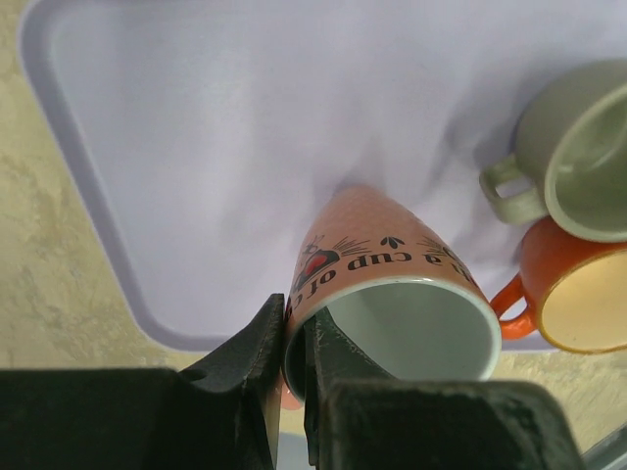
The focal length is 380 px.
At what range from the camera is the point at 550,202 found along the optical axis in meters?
0.148

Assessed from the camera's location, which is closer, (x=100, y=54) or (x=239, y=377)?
(x=239, y=377)

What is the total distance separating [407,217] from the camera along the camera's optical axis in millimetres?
145

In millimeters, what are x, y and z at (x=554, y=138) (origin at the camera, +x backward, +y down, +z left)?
(-141, -37, -88)

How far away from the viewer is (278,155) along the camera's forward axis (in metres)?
0.200

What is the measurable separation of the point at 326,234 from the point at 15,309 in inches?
10.63

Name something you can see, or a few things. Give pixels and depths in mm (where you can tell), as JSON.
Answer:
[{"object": "pink cup", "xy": [392, 295]}, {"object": "lavender tray", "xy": [197, 147], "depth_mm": 200}]

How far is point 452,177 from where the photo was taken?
0.201 metres

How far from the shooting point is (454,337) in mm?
135

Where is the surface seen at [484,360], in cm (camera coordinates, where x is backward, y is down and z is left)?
(-12.2, 4.0, -5.4)

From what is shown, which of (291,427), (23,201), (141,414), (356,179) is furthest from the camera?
(291,427)

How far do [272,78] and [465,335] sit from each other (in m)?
0.139

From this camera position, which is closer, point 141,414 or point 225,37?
point 141,414

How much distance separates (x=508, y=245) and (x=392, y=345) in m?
0.112

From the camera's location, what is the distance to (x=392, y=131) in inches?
7.47

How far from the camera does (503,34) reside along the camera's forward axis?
163 mm

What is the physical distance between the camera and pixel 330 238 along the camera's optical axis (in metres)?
0.136
